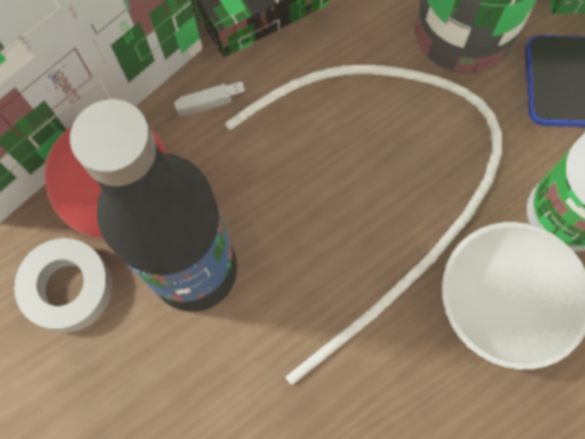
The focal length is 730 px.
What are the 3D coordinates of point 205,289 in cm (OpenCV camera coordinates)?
(-5.2, 4.2, 44.2)

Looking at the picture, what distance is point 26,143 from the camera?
1.528 feet

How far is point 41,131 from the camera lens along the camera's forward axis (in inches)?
18.45

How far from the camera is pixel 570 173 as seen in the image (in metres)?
0.43

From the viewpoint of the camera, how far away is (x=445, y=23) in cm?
48.9

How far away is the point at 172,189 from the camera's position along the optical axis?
331 millimetres

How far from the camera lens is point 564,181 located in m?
0.44

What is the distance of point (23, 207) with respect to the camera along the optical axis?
0.52 meters

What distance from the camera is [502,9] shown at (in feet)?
1.50

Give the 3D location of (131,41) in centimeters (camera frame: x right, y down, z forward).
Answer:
(-10.5, -11.6, 47.1)

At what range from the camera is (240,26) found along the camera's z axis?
20.49 inches
